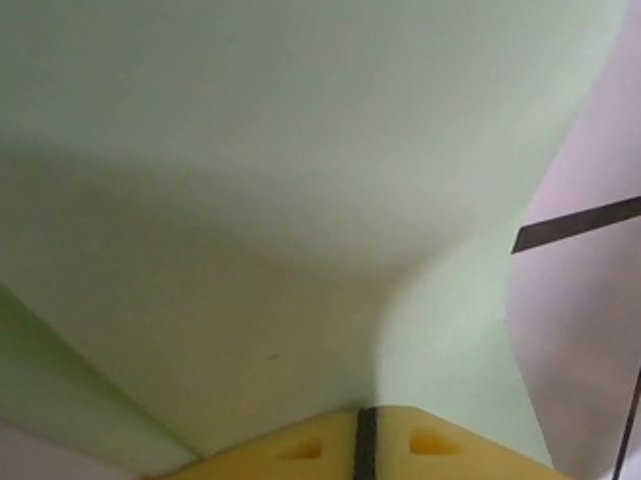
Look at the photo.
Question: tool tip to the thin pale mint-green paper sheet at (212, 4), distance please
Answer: 2.3 in

